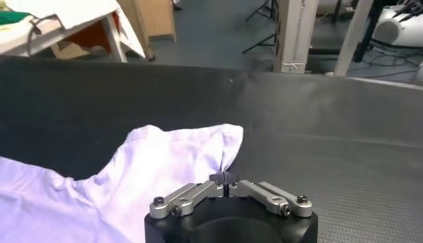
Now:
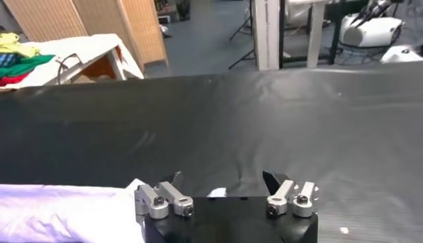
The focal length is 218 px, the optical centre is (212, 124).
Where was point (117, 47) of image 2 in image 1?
[114, 13]
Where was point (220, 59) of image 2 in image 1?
[233, 41]
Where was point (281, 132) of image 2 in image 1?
[373, 217]
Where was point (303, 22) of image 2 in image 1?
[330, 9]
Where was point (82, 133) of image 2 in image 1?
[16, 148]
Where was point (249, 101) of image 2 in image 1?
[299, 130]
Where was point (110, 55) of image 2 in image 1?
[105, 23]
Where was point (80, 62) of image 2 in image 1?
[61, 27]
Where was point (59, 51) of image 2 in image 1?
[36, 9]
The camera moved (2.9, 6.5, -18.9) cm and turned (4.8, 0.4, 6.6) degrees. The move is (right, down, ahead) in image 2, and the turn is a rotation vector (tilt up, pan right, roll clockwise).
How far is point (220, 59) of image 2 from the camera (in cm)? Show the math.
Match in image 1: (233, 41)
Lens distortion: small
Corrected for the turn = (233, 41) rotated by (-4.8, -0.4, -6.6) degrees = (223, 60)
Parallax in x = 223 − 220 = 3 px, too small to triangulate
Depth by eye ≈ 269.4 cm
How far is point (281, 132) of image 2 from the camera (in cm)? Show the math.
Match in image 1: (373, 217)
Lens distortion: small
Corrected for the turn = (373, 217) rotated by (-4.8, -0.4, -6.6) degrees = (387, 219)
Parallax in x = 387 − 281 = 106 px
Pixels from centre = 387 − 212 = 175 px
Depth = (focal length × move right − pixels from centre × move ahead) / parallax = (218 × 2.9 − 175 × (-18.9)) / 106 = (632.2 − (-3307.5)) / 106 = 3939.7 / 106 = 37.2 cm
